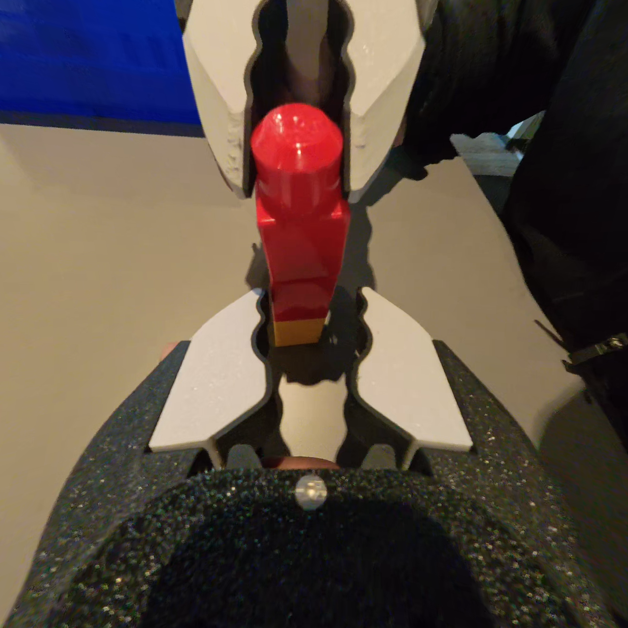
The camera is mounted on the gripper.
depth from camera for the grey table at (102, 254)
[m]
0.208 meters
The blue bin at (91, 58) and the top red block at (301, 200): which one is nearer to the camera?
the top red block
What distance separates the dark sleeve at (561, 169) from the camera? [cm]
20.3 centimeters
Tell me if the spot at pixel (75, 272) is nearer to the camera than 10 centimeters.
nope
